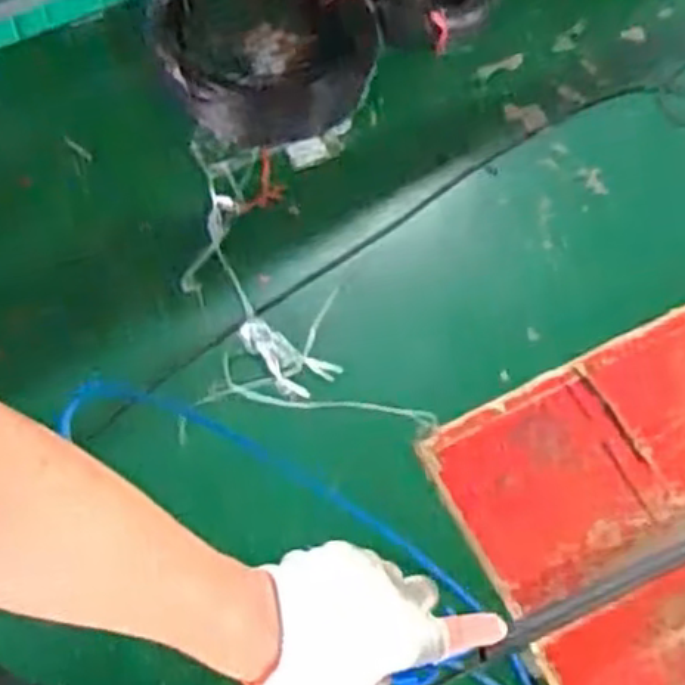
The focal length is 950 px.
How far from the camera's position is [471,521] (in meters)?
0.709

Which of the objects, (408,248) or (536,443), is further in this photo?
(408,248)

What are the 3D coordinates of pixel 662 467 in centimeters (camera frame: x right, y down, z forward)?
(23.9, 9.4, 73.2)

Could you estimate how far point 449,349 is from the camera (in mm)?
1607

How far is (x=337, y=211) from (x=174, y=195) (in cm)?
29.0

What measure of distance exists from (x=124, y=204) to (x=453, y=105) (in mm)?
637

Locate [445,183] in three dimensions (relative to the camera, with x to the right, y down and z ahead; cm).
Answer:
(18.2, -28.5, 172.5)

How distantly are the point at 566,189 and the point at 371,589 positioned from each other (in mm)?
1256

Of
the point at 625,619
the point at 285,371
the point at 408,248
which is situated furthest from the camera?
the point at 408,248

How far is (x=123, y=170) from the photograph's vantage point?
5.441 feet

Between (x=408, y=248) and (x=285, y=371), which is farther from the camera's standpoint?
(x=408, y=248)

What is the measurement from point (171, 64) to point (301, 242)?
41.9cm

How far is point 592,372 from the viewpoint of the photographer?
760mm

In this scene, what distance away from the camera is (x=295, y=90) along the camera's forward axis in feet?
5.884

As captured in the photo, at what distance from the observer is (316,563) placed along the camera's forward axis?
611 mm

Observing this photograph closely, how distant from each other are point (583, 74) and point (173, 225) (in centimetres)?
86.1

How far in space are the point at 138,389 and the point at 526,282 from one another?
0.688 m

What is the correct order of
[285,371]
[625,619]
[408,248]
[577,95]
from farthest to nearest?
1. [577,95]
2. [408,248]
3. [285,371]
4. [625,619]

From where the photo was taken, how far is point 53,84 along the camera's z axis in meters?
1.697

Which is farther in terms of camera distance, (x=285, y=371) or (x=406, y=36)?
(x=406, y=36)

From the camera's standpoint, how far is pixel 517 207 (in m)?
1.709

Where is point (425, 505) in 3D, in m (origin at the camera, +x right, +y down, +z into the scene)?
(0.123, 0.243, 1.421)

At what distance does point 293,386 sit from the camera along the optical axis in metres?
1.527
